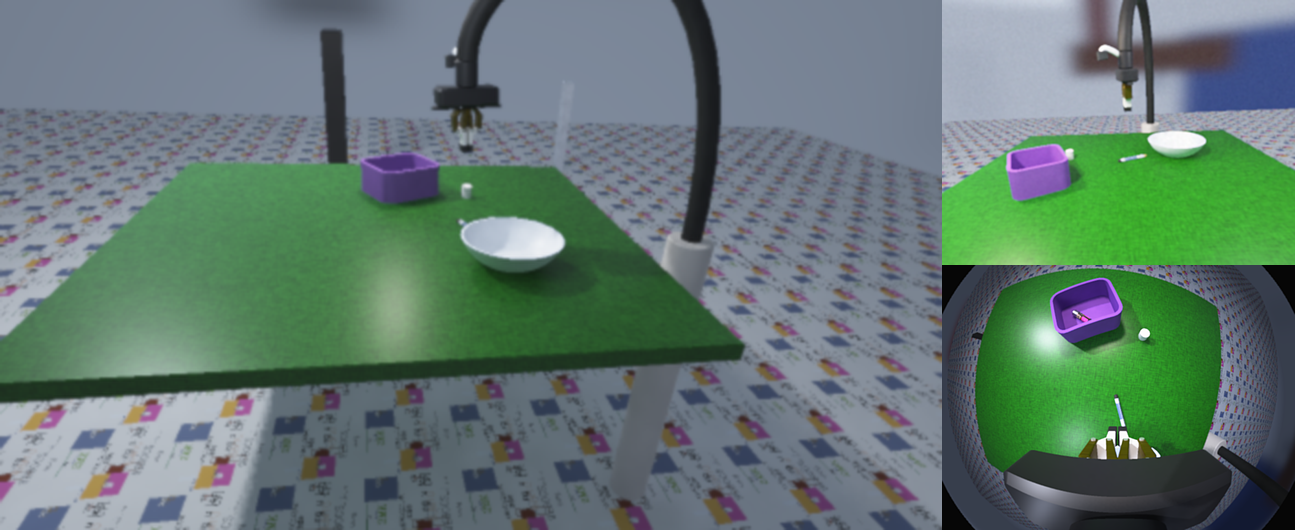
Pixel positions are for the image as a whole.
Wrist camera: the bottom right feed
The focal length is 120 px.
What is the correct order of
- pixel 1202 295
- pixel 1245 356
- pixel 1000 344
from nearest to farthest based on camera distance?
pixel 1000 344 < pixel 1202 295 < pixel 1245 356

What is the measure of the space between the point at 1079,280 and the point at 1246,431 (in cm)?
267.0

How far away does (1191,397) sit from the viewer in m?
0.319

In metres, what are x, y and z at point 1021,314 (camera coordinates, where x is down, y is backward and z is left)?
(-0.290, -0.255, 0.338)

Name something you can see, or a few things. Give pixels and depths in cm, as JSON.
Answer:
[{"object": "battery", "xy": [1080, 316], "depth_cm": 25.6}, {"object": "bin", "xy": [1088, 304], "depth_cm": 26.8}, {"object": "pencil", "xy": [1119, 410], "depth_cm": 30.3}, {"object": "cap", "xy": [1143, 334], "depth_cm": 26.5}]

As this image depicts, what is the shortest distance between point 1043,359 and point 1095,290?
0.243 metres

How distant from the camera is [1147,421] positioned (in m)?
0.320

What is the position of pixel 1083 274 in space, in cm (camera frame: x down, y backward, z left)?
(-42.2, -25.0, 11.8)

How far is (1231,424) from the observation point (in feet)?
3.649

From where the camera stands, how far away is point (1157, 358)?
300mm

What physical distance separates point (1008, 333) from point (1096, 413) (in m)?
0.432

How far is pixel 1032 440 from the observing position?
31.0cm

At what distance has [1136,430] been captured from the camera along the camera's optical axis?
1.054 feet

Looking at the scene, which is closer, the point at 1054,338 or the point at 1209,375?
the point at 1054,338

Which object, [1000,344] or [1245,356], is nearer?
[1000,344]

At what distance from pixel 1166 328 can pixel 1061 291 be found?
0.994 feet

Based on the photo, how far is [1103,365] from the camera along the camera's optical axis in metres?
0.296

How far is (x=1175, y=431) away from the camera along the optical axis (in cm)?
32.9
